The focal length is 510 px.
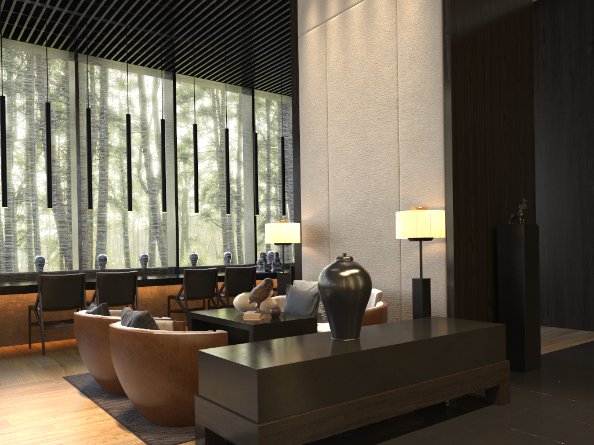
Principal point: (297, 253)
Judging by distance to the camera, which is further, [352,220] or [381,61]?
[352,220]

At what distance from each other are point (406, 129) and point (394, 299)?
4.91 feet

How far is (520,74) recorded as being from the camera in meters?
4.67

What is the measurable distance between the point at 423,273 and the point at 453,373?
55.4 inches

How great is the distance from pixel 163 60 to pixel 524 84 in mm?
5391

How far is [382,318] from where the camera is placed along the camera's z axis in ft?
13.3

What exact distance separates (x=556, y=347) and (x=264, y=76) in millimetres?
6104

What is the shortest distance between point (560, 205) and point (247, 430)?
5.57 meters

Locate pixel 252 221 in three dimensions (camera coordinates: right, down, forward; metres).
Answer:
(-0.81, -0.57, 9.25)

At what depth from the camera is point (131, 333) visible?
292 centimetres

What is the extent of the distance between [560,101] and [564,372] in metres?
3.78

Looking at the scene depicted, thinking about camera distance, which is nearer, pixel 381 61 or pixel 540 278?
pixel 381 61

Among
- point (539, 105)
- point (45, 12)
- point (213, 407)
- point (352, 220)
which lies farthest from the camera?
point (539, 105)

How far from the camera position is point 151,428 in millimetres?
3011

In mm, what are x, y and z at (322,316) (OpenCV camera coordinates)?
(235, 595, 4789)

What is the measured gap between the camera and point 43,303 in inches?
212

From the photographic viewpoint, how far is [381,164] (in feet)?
15.4

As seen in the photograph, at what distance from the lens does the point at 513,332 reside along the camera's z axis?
4.23 m

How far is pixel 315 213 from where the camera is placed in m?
5.48

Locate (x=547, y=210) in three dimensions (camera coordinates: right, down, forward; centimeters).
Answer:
(318, -54, 651)

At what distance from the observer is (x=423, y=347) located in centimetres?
289

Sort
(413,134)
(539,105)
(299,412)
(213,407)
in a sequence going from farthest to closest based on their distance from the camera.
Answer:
(539,105)
(413,134)
(213,407)
(299,412)

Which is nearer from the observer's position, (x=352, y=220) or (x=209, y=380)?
(x=209, y=380)
